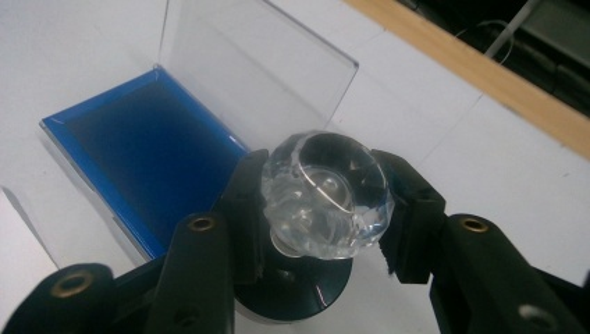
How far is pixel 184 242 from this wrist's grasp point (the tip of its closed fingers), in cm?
5.9

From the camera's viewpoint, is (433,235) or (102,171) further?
(102,171)

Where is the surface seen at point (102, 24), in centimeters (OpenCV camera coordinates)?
(-17.0, -12.6, 26.5)

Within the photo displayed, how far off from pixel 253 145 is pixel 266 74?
0.175ft

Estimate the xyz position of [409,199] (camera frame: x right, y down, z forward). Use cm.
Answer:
(2.9, 0.8, 7.6)

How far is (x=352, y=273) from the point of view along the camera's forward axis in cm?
18.1

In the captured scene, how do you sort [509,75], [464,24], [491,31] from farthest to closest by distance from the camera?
1. [464,24]
2. [491,31]
3. [509,75]

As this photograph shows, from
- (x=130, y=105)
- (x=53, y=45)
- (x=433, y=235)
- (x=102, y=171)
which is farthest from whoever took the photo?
(x=53, y=45)

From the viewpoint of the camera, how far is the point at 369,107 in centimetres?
25.8

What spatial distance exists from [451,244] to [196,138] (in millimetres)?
169

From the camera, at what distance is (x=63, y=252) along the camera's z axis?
164mm

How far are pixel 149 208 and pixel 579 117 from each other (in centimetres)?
42.1

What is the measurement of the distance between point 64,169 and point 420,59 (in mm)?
318

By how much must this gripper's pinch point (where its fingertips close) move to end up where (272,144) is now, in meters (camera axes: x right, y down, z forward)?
(-0.025, -0.023, 0.106)

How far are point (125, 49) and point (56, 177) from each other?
0.126 metres

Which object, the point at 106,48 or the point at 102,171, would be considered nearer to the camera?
the point at 102,171

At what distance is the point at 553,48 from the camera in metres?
1.270

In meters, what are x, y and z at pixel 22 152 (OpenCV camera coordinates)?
(-0.173, -0.009, 0.191)

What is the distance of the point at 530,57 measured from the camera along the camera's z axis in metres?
1.383

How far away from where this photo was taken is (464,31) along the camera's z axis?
5.003 feet

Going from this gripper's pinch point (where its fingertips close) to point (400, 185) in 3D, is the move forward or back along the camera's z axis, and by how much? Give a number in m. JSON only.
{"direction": "back", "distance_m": 0.031}

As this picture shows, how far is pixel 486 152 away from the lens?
25.1cm

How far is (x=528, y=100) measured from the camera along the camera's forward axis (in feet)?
1.063

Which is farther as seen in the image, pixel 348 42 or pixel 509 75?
pixel 509 75

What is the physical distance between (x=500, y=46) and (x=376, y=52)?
142.1 cm

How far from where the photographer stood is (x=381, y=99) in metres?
0.266

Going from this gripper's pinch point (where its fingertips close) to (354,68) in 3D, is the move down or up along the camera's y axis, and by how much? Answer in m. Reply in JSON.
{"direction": "up", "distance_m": 0.054}
